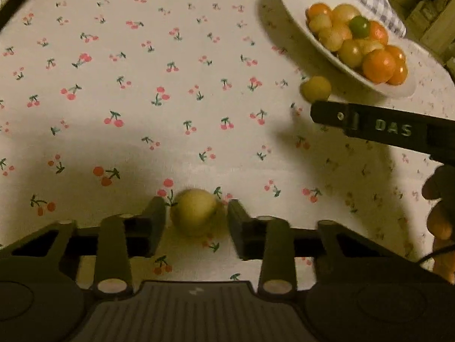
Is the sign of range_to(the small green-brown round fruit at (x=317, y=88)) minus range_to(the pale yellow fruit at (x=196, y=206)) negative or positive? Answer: positive
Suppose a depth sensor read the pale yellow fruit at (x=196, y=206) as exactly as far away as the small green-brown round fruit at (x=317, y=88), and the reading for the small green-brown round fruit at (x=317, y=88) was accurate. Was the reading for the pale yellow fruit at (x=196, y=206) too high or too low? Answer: too high
